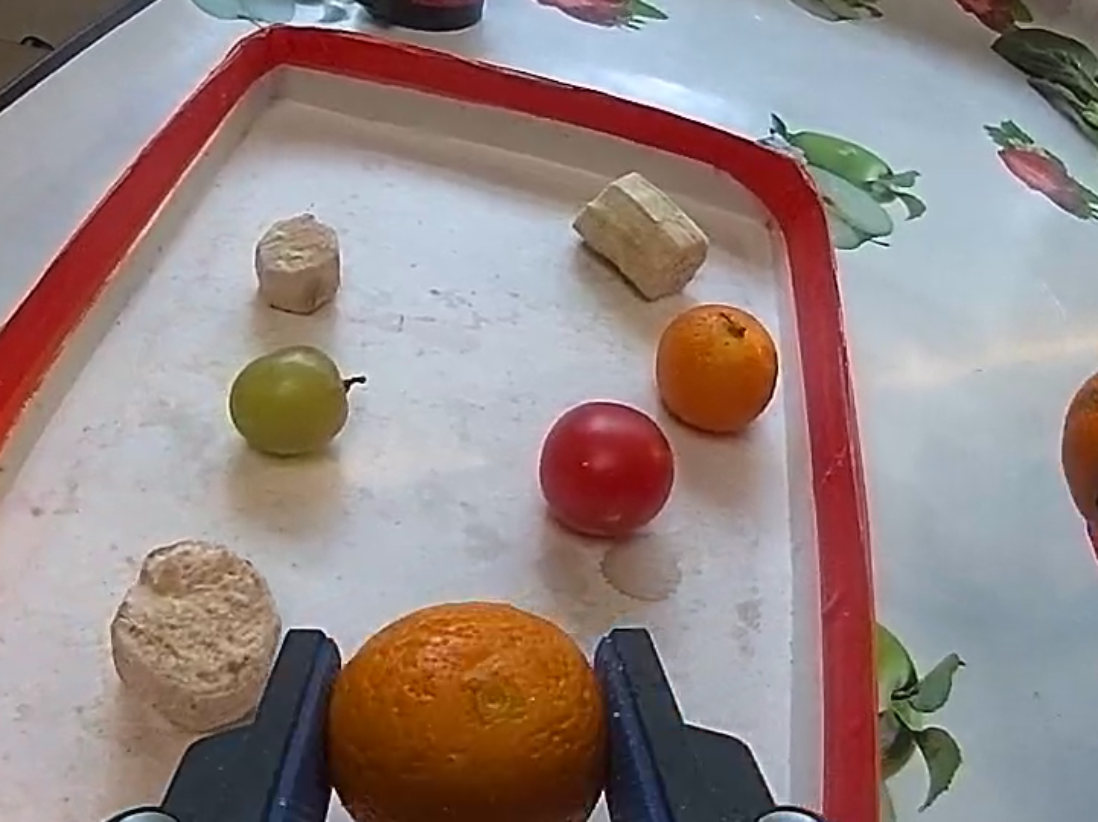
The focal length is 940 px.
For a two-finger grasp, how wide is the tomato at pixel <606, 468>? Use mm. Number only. 33
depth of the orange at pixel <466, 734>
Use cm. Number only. 10.0
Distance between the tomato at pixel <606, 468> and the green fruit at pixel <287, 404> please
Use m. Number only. 0.075
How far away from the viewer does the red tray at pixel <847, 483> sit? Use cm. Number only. 22.2
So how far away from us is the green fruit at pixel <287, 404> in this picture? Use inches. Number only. 8.5
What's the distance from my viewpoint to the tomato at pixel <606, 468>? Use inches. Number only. 8.4
